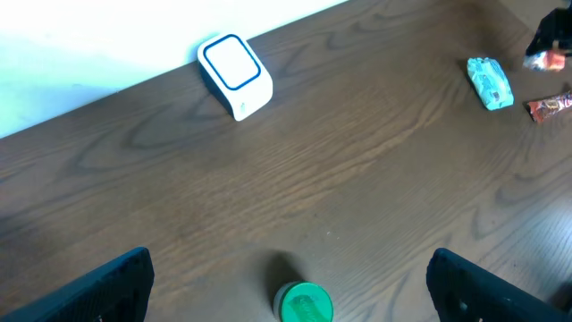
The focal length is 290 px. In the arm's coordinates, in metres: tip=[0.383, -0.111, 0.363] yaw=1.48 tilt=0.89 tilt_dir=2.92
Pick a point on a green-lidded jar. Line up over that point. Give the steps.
Green-lidded jar: pixel (302, 300)
Going straight down, the gripper lands at: (245, 284)
Offset right in the picture ≈ 0.067 m
Offset up in the picture ≈ -0.019 m
Picture right, in the arm's axes = (cos(yaw), sin(yaw)) = (cos(1.48), sin(1.48)) = (0.091, 0.996)
Picture up, in the arm's axes = (-sin(yaw), cos(yaw)) = (-0.996, 0.091)
Move = offset right × picture right + offset up × picture up = 0.067 × (0.091, 0.996) + (-0.019) × (-0.996, 0.091) = (0.025, 0.065) m
New position = tip + move = (0.383, -0.111) + (0.025, 0.065) = (0.408, -0.046) m
Distance to move = √(0.025² + 0.065²) = 0.070 m
Lined up to begin with (within 0.02 m)? 0.070 ≥ 0.02, so no
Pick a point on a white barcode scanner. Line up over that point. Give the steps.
White barcode scanner: pixel (235, 74)
Going straight down, the gripper lands at: (245, 284)
Offset right in the picture ≈ -0.043 m
Offset up in the picture ≈ 0.317 m
Picture right, in the arm's axes = (cos(yaw), sin(yaw)) = (cos(1.48), sin(1.48)) = (0.091, 0.996)
Picture up, in the arm's axes = (-sin(yaw), cos(yaw)) = (-0.996, 0.091)
Move = offset right × picture right + offset up × picture up = -0.043 × (0.091, 0.996) + 0.317 × (-0.996, 0.091) = (-0.320, -0.014) m
New position = tip + move = (0.383, -0.111) + (-0.320, -0.014) = (0.063, -0.125) m
Distance to move = √((-0.320)² + (-0.014)²) = 0.320 m
Lined up to begin with (within 0.02 m)? 0.320 ≥ 0.02, so no
